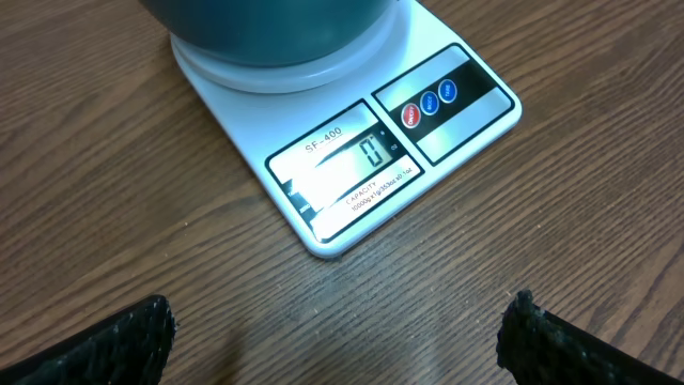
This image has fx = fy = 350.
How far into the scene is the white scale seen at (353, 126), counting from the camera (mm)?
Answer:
192 millimeters
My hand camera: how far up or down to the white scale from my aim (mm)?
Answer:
up 21 millimeters
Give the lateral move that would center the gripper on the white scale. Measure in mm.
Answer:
right 6 millimeters
